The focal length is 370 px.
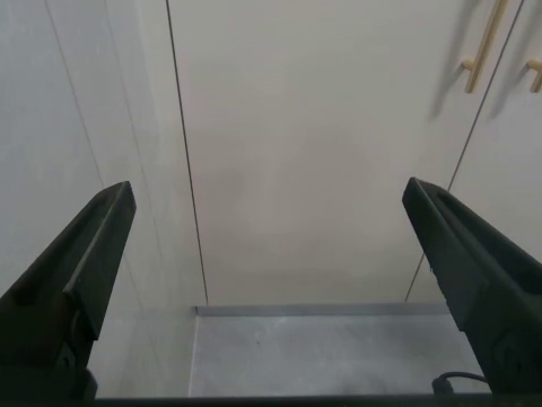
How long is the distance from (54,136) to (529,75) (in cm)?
53.4

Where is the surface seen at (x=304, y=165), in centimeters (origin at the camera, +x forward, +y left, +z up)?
(51.8, -4.5, 5.3)

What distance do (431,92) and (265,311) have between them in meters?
0.533

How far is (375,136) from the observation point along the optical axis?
0.503 meters

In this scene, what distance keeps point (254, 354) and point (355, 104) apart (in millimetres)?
519

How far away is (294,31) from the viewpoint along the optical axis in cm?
40.6

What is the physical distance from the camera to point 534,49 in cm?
45.7

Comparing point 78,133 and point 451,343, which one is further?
point 451,343

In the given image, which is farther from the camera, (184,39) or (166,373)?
(166,373)

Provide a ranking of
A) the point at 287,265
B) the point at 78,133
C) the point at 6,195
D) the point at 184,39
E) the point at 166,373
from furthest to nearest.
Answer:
the point at 287,265, the point at 166,373, the point at 184,39, the point at 78,133, the point at 6,195

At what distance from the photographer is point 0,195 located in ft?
0.526

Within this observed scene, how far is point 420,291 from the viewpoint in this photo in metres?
0.720

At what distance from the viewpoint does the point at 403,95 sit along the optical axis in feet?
1.549

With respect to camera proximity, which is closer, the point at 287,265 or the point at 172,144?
the point at 172,144

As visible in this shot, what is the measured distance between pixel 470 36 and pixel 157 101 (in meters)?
0.371

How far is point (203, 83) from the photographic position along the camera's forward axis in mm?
428

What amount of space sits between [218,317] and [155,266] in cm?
38.0

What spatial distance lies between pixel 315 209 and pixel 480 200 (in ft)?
0.848

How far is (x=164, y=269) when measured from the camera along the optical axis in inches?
19.30

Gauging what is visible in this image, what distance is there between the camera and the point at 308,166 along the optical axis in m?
0.521

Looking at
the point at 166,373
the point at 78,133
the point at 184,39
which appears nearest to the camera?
the point at 78,133

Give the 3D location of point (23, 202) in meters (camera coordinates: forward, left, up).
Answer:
(0.177, 0.126, 0.000)

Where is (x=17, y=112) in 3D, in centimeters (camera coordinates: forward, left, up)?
(17.1, 12.5, 4.5)
